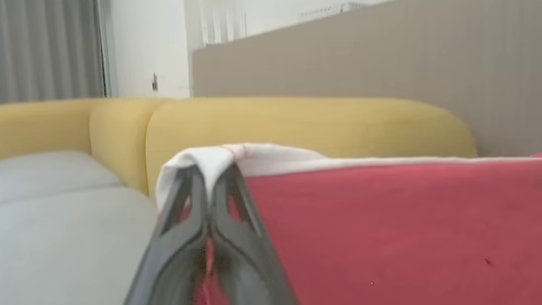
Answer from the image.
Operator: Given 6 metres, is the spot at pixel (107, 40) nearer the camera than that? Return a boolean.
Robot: True
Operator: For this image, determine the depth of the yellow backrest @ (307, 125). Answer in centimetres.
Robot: 77.8 centimetres.
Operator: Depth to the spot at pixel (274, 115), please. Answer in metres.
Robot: 0.884 metres.
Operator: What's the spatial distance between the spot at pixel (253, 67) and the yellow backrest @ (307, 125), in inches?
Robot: 28.8 inches.
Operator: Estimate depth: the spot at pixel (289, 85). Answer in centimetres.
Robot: 129.7 centimetres.
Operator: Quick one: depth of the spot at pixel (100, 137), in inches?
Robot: 88.8 inches.
